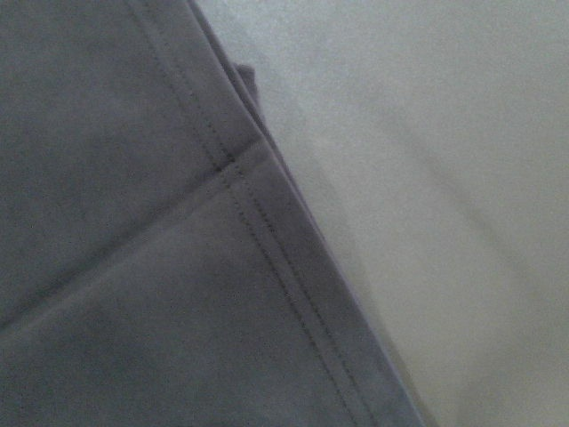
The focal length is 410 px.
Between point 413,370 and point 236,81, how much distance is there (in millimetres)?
121

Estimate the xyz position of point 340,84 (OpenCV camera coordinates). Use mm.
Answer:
(21, -48, 154)

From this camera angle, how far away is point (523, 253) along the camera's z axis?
0.478 ft

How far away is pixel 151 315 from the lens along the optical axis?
0.477 ft

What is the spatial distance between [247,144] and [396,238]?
64mm

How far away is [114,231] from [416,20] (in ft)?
0.452

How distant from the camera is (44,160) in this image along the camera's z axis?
15.3cm

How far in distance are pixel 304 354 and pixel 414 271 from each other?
48 mm

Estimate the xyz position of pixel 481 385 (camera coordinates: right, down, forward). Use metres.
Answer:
(0.067, 0.060, 0.141)

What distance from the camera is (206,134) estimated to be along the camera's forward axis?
151mm

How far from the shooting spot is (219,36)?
0.158 metres

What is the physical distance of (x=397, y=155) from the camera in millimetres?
151

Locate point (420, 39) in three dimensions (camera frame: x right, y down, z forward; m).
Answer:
(0.051, -0.065, 0.155)

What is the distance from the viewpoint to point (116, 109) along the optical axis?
153 mm

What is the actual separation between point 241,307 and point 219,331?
11 millimetres

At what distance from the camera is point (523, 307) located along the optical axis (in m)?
0.144

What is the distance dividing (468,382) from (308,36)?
138 mm

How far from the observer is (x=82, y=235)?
0.150m
